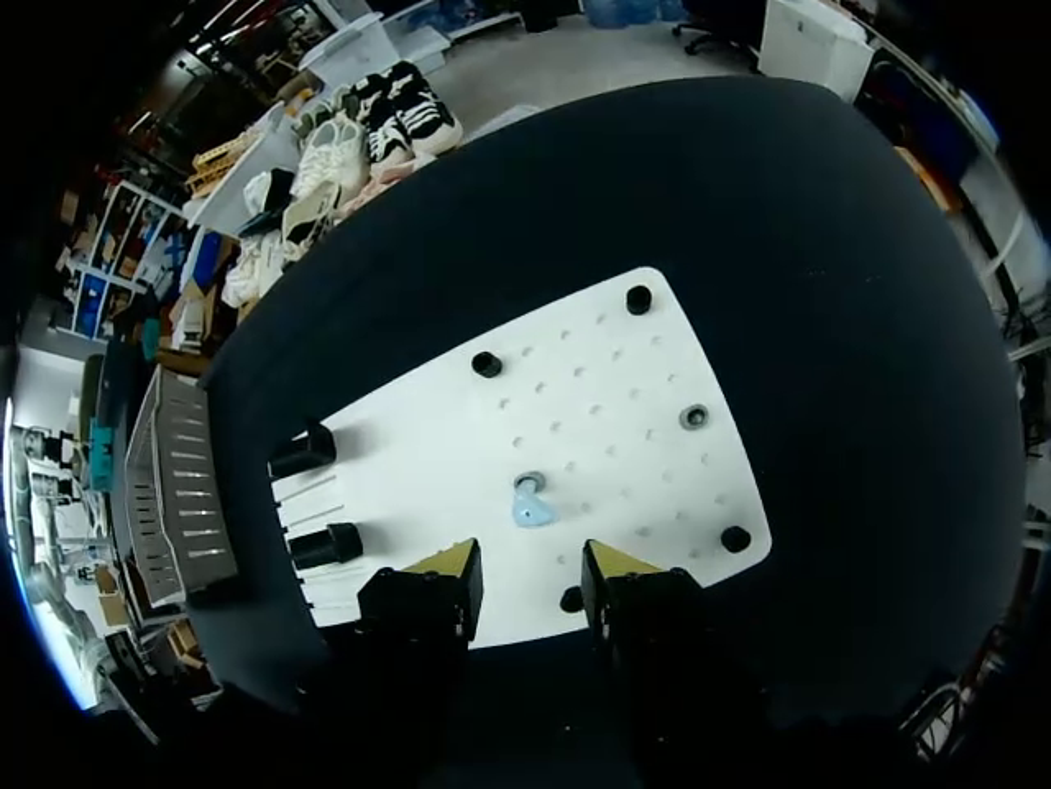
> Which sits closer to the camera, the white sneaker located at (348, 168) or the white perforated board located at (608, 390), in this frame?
The white perforated board
